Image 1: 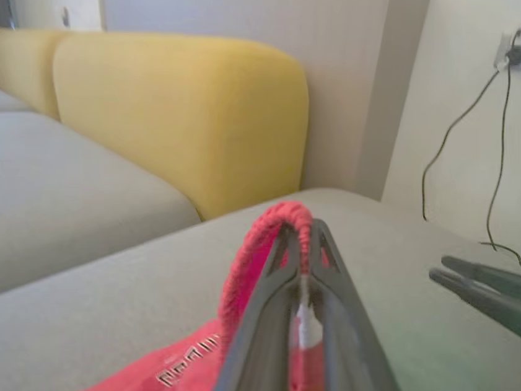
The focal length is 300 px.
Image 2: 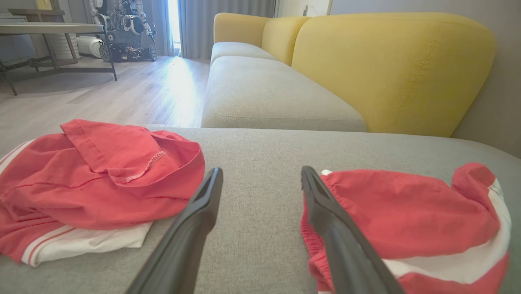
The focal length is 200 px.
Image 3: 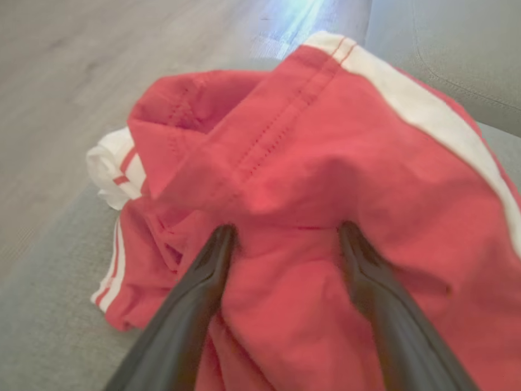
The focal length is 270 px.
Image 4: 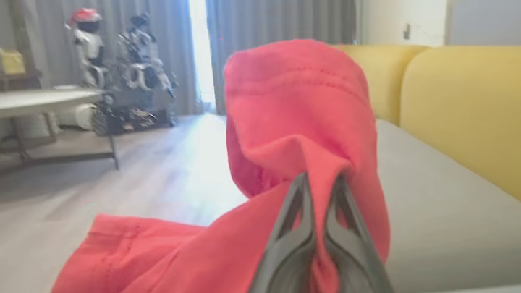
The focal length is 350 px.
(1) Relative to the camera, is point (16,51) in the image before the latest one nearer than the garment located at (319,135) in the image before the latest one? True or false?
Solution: False
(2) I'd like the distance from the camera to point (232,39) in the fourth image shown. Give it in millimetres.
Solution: 3737
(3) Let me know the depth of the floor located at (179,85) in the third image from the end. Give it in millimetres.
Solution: 1956
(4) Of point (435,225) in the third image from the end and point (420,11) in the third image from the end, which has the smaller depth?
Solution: point (435,225) in the third image from the end
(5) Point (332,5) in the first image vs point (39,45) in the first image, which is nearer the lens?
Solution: point (332,5) in the first image
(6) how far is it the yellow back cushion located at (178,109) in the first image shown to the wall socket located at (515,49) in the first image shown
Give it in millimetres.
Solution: 824
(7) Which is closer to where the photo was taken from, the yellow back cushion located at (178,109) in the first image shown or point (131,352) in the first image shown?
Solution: point (131,352) in the first image shown
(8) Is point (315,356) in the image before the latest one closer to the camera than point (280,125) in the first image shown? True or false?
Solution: True
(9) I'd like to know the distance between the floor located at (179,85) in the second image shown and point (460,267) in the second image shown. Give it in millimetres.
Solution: 2191
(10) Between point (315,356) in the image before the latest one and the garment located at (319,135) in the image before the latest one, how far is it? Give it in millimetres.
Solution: 68
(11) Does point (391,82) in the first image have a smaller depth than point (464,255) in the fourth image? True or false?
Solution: False
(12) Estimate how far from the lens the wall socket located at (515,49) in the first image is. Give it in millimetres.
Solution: 633
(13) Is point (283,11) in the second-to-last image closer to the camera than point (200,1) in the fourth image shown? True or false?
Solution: True
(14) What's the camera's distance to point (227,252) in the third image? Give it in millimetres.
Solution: 92
